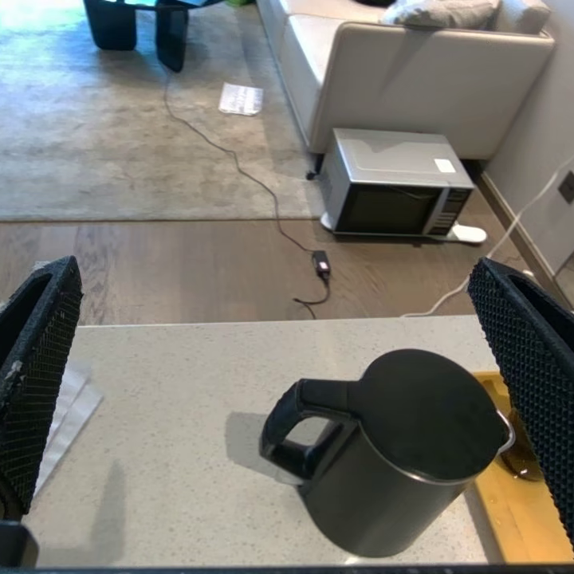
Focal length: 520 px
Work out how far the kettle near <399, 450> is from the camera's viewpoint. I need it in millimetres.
Around 391 mm.

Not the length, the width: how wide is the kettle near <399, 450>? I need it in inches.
Around 5.6 in.

